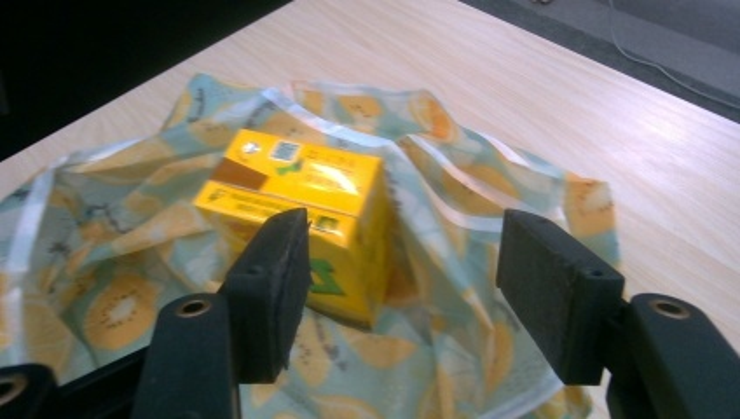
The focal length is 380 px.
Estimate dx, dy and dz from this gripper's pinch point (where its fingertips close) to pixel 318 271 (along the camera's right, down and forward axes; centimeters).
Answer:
(-2.9, 1.9, 4.2)

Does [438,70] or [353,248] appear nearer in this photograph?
[353,248]

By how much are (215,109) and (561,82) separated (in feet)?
0.888

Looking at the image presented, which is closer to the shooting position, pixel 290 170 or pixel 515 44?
pixel 290 170

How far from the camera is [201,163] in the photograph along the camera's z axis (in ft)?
0.690

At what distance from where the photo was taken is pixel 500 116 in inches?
11.63

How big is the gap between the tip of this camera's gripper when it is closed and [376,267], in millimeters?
66

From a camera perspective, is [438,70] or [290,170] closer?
[290,170]

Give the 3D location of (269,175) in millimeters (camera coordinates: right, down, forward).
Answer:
(-38, -13, 146)

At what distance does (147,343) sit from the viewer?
0.223 m

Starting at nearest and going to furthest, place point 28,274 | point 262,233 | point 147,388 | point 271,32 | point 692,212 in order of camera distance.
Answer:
point 147,388
point 262,233
point 28,274
point 692,212
point 271,32

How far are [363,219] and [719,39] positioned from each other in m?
1.754

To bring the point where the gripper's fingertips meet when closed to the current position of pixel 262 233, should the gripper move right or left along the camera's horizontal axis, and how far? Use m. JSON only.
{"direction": "left", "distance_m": 0.033}

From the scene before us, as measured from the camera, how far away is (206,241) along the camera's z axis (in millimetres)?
200

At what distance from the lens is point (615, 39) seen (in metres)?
1.338

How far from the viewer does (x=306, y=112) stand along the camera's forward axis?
0.219m

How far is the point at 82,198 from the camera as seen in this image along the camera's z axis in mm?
207

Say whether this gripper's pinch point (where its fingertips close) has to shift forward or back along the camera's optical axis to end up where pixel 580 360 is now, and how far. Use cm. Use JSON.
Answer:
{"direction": "back", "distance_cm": 3.9}

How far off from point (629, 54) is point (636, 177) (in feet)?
4.457

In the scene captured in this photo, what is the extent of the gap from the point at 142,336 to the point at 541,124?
30.7cm

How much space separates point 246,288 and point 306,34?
0.370m

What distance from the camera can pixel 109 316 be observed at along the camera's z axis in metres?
0.233

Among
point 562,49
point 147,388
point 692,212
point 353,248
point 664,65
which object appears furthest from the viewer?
point 664,65

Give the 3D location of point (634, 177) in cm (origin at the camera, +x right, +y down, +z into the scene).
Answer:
(17.9, -2.2, 25.4)

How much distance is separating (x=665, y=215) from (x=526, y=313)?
0.697ft

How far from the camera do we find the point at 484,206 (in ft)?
0.622

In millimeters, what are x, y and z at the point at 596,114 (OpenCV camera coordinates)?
(173, -72, 287)
